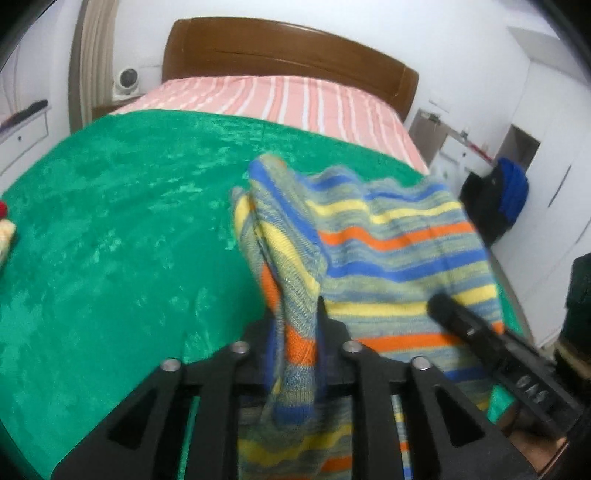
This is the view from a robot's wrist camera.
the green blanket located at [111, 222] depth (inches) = 11.2
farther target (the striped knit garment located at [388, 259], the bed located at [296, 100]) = bed
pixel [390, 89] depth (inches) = 50.0
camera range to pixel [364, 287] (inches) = 5.5
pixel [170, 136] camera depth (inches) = 21.4
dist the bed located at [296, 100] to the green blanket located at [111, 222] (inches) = 43.7
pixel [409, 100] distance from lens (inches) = 51.7
